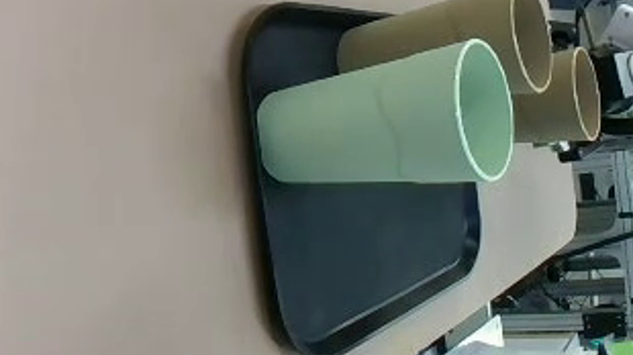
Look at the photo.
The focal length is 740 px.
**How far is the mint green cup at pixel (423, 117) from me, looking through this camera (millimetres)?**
420 millimetres

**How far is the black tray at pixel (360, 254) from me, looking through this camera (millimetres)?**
591 millimetres

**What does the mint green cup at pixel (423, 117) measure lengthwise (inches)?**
6.7 inches

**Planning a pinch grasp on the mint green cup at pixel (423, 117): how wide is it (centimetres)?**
7.2 centimetres

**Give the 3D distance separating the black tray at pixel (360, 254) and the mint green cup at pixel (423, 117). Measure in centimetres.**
21.0 centimetres

